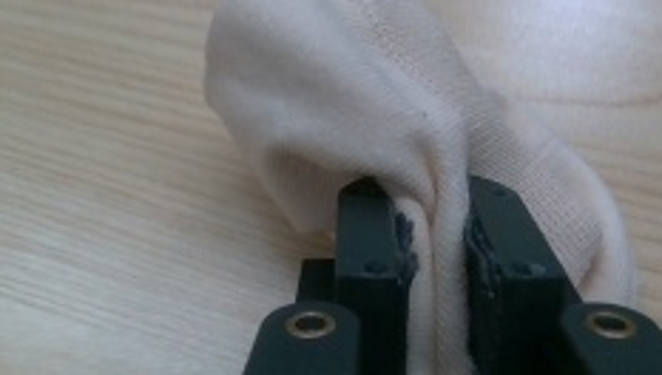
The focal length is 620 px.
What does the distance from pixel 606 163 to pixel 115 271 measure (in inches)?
4.16

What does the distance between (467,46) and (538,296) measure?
0.095m

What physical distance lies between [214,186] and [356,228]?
0.182 ft

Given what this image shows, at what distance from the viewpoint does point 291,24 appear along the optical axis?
0.307ft

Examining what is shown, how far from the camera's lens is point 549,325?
73mm

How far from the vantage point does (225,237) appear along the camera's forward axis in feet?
0.412

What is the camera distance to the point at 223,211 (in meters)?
0.129

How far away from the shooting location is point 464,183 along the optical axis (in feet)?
0.299

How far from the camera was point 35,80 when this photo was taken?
0.490 feet

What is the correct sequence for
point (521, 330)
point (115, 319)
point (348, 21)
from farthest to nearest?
point (115, 319) > point (348, 21) > point (521, 330)

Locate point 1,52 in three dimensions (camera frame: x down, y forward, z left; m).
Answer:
(-0.033, 0.154, 0.079)

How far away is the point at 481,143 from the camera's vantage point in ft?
0.327

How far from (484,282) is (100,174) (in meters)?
0.090

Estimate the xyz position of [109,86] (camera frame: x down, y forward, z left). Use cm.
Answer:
(-2.4, 14.8, 5.1)

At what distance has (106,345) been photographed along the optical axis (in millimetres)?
114

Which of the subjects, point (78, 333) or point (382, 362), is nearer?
point (382, 362)

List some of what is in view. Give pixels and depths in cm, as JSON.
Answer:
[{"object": "pale pink sock", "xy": [396, 98], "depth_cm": 9.1}]

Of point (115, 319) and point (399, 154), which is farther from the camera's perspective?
point (115, 319)
